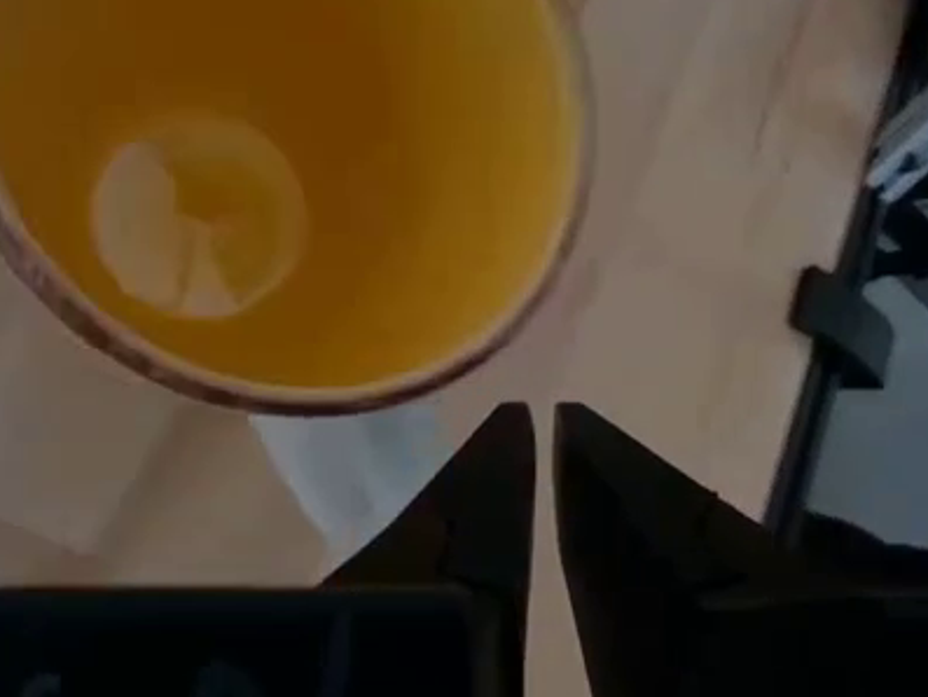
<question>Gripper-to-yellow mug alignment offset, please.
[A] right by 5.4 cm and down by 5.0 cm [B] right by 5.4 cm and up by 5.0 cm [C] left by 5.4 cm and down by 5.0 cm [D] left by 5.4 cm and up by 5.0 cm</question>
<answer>D</answer>
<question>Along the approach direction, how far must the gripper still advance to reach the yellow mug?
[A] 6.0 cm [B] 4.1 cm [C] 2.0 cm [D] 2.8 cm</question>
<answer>A</answer>
